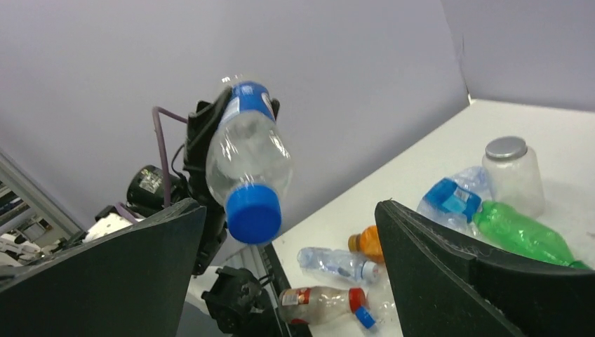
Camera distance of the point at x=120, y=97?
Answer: ~63.0 cm
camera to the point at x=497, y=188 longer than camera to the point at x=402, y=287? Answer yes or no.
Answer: yes
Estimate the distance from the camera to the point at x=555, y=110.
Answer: ~66.1 cm
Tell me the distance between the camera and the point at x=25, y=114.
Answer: ~59.1 cm
